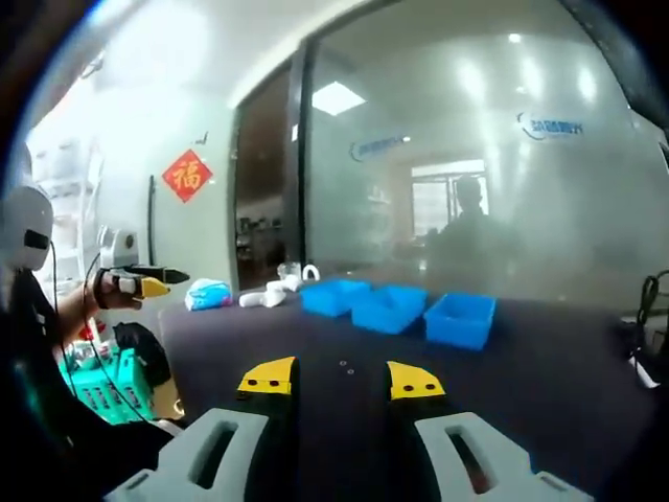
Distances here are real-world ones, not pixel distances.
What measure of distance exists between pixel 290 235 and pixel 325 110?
25.84 inches

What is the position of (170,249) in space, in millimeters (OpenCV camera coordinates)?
(-1359, -66, 1322)

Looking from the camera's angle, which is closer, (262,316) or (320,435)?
(320,435)

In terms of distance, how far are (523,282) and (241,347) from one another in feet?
2.333

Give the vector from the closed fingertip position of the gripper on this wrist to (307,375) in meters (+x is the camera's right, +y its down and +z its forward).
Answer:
(-0.064, 0.107, 0.144)

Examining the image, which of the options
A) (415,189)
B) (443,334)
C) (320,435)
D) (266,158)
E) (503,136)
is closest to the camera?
(320,435)

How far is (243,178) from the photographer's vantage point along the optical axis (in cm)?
157.9

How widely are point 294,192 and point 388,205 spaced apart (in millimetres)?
499

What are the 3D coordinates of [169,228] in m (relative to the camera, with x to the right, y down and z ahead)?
(-1.363, -0.227, 1.301)

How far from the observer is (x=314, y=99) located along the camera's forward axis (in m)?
0.950

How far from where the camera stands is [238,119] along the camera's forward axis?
157.1cm

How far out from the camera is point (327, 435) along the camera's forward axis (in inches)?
6.47

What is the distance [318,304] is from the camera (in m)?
0.528

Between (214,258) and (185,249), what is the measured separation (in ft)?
0.886

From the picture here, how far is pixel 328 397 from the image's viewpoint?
0.740 ft

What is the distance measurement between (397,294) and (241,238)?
1523 millimetres

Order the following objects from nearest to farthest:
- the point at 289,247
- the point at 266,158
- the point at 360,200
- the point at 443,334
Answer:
the point at 443,334 < the point at 360,200 < the point at 289,247 < the point at 266,158

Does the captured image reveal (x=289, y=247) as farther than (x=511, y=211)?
Yes

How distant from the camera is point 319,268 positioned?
1044 millimetres

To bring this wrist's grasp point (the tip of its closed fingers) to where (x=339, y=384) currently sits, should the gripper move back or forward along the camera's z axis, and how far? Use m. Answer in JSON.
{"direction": "forward", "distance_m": 0.125}

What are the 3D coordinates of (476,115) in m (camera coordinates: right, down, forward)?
(0.401, -0.440, 0.492)

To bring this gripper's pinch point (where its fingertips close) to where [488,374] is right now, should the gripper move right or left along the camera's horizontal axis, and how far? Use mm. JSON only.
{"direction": "right", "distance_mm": 182}

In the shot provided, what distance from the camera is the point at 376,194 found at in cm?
78.7

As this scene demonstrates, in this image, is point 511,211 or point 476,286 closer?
point 511,211

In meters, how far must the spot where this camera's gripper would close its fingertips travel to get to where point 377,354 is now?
0.227

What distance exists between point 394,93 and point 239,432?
3.089ft

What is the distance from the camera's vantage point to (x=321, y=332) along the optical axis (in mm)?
419
